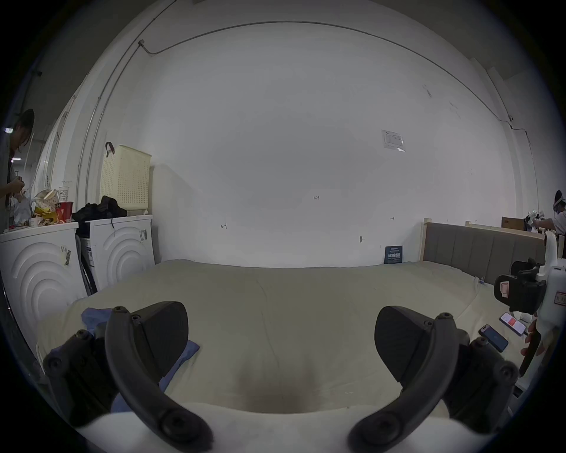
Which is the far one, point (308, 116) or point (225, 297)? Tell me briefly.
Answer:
Point (308, 116) is further.
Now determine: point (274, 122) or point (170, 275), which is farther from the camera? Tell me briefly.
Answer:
Point (274, 122), it's more distant.
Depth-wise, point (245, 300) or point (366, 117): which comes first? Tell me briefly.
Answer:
That would be point (245, 300).
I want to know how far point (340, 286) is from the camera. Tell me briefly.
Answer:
Close to 762 mm.
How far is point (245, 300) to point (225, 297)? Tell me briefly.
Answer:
Straight line: 89 mm.
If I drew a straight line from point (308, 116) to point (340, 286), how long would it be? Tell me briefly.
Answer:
Roughly 1132 mm in a straight line.
